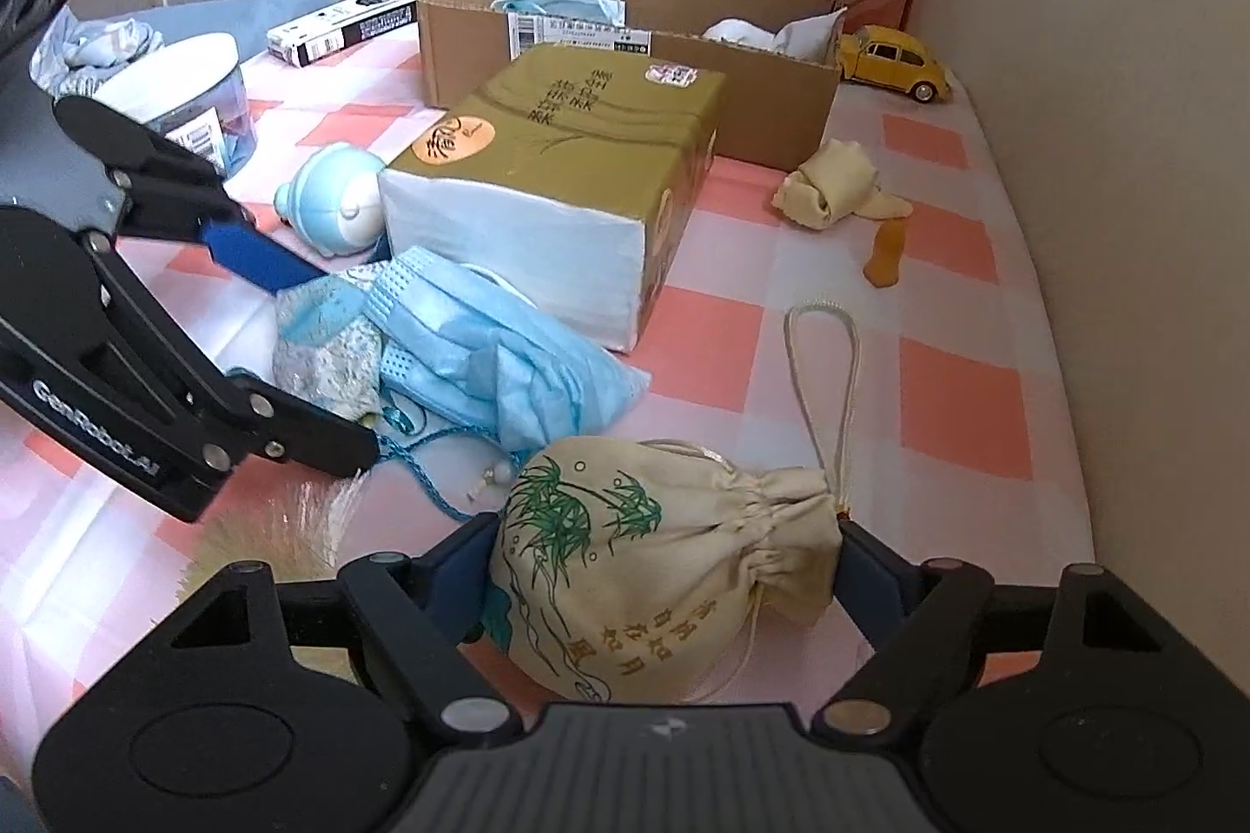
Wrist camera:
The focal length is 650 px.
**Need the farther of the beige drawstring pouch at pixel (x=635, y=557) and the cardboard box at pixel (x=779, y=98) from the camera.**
the cardboard box

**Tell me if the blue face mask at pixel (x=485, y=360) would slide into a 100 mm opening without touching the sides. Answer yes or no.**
yes

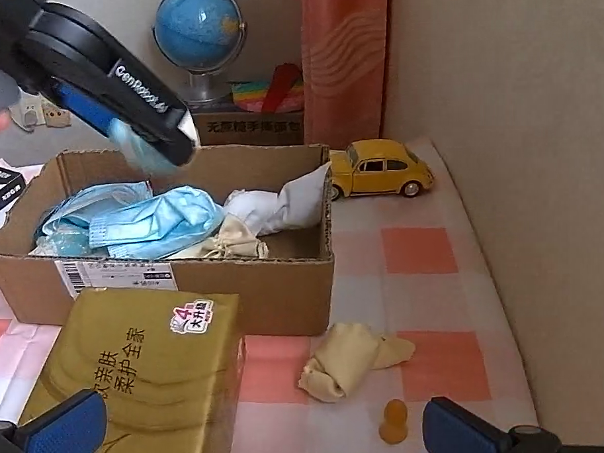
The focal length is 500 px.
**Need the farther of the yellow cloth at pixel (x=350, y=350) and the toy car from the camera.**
the toy car

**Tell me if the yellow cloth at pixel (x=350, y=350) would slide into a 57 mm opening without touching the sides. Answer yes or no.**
yes

